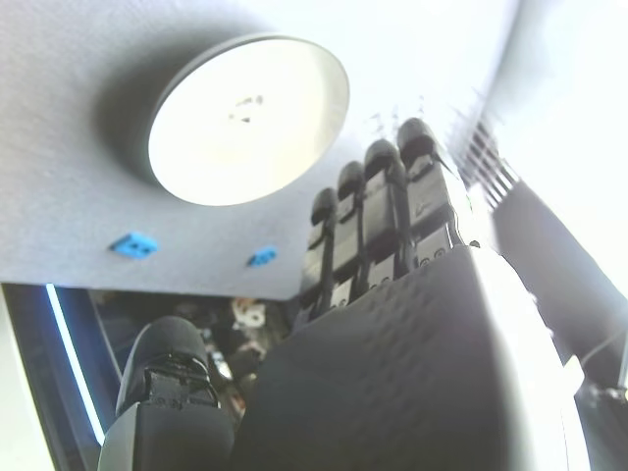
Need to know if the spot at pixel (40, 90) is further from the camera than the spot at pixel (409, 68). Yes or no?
no
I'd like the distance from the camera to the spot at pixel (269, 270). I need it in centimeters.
69.3 centimeters
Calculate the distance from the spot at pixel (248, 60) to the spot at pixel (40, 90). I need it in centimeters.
13.6 centimeters
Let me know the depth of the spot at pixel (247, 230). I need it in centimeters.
48.5 centimeters
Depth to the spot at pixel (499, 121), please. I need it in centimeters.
54.9 centimeters
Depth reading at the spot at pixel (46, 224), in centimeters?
27.4 centimeters
